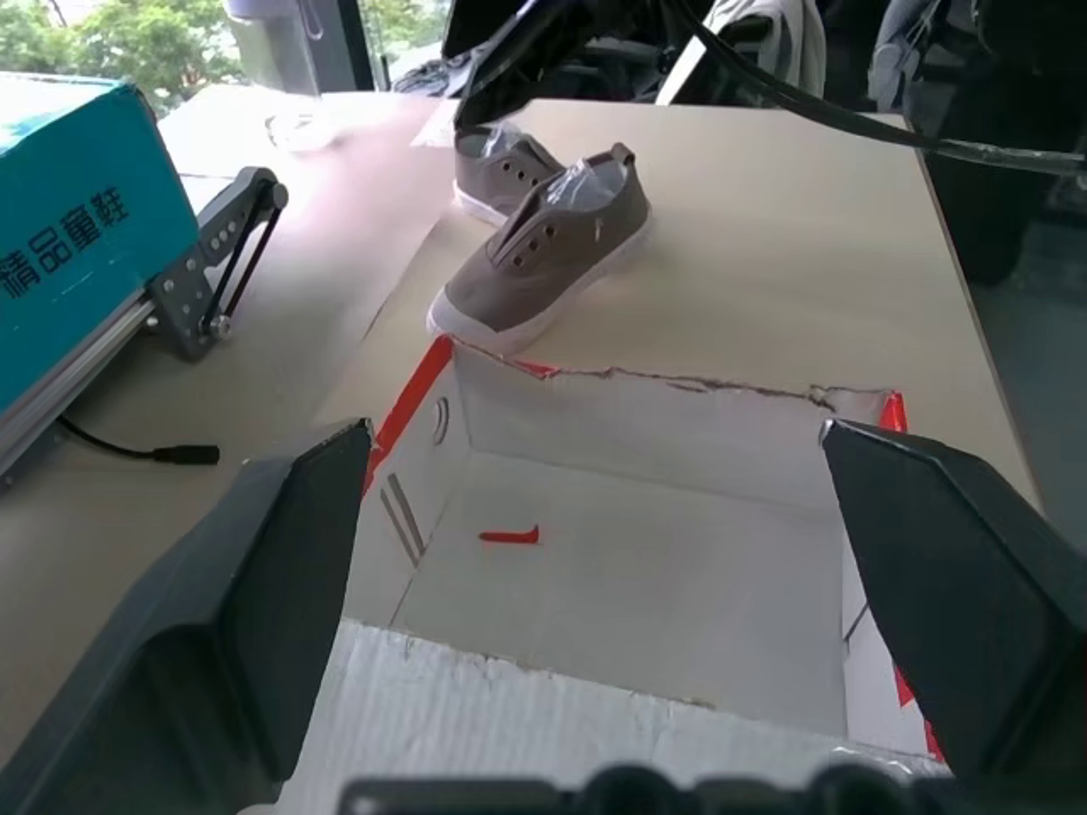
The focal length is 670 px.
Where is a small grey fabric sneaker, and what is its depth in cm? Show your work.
Pixel: (580, 224)
Edges: (510, 218), (576, 295)
Size in the image = sqrt((576 - 510)^2 + (295 - 218)^2) = 101 px
Real size: about 6.4 cm
Distance = focal length * real size / size in the image = 670 * 6.4 / 101 = 42.5 cm
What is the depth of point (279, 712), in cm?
7.1
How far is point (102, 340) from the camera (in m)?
0.361
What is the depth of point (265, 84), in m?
0.615
